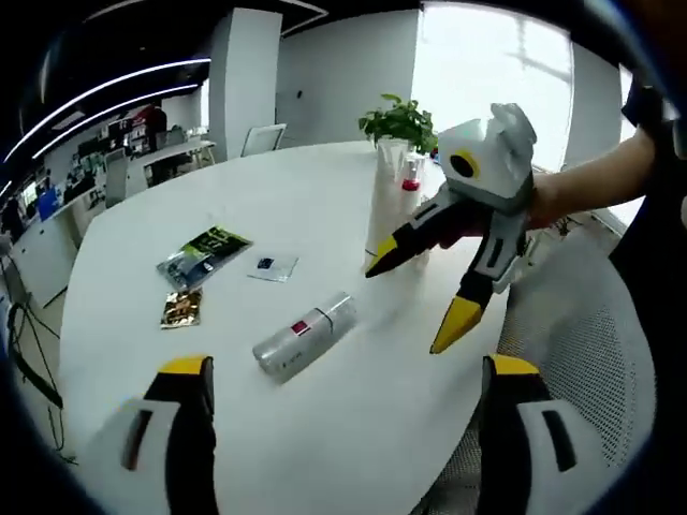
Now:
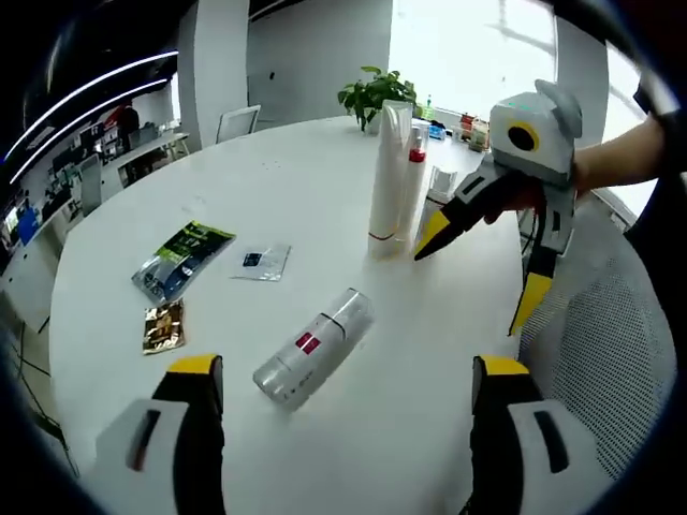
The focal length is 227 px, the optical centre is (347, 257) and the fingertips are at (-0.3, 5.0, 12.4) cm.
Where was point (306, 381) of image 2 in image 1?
[296, 359]
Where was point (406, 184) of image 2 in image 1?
[398, 209]
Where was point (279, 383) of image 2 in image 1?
[272, 358]
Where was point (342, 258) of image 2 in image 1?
[341, 268]
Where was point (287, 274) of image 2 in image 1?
[293, 277]
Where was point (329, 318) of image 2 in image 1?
[322, 313]
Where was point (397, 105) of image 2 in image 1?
[392, 143]
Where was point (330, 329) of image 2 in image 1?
[322, 321]
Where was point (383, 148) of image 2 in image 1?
[378, 179]
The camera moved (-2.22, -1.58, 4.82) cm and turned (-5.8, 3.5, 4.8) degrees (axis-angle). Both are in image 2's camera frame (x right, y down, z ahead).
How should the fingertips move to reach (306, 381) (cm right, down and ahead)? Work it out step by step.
In image 1: (296, 359)
Lens distortion: too large to triangulate
Depth by eye ≈ 16.9 cm
Right of the camera ≈ -3.5 cm
Down from the camera ≈ 10.5 cm
Offset = (right, down, depth) − fingertips = (-3.5, 10.5, 16.9) − (-0.3, 5.0, 12.4) = (-3.2, 5.5, 4.5) cm
Between the fingers? no
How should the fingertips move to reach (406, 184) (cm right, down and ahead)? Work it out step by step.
In image 1: (398, 209)
Lens distortion: too large to triangulate
Depth by eye ≈ 24.7 cm
Right of the camera ≈ 6.8 cm
Down from the camera ≈ -8.4 cm
Offset = (right, down, depth) − fingertips = (6.8, -8.4, 24.7) − (-0.3, 5.0, 12.4) = (7.1, -13.4, 12.3) cm
Between the fingers? no
